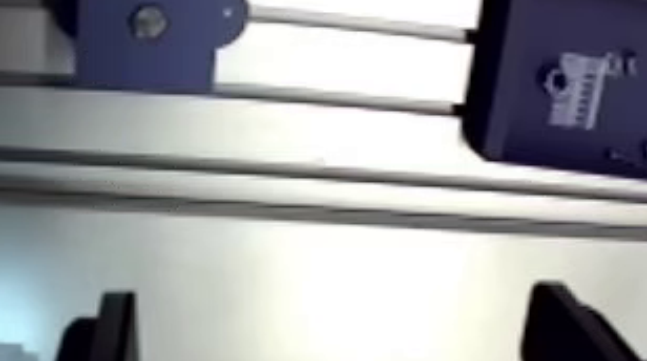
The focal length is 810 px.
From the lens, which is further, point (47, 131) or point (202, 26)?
point (47, 131)

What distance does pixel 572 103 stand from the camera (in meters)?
0.54

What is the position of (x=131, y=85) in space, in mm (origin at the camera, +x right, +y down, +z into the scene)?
(-101, -51, 418)

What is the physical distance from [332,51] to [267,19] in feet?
0.15

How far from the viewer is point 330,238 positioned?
0.54 meters

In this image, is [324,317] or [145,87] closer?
[145,87]

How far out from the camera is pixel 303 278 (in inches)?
21.44

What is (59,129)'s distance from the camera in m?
0.49

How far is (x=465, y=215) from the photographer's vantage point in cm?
56.2

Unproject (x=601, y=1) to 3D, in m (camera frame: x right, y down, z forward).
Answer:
(0.193, -0.122, 0.521)

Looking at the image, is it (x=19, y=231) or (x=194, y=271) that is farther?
(x=194, y=271)

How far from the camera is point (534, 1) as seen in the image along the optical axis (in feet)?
1.68

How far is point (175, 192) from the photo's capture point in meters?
0.52

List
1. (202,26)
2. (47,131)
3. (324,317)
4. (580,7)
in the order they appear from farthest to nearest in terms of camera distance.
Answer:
(324,317) > (580,7) > (47,131) > (202,26)

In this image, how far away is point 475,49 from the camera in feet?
1.71

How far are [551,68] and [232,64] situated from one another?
0.701 feet

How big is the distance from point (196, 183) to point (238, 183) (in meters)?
0.03

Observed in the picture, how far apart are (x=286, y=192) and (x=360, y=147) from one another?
0.06 meters

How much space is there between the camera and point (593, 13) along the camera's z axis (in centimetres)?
52.3

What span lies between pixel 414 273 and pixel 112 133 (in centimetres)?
22.6

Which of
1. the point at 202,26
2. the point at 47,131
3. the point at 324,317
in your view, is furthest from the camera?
the point at 324,317

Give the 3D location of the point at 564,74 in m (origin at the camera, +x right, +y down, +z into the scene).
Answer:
(0.162, -0.071, 0.520)

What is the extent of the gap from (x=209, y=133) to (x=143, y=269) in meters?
0.10
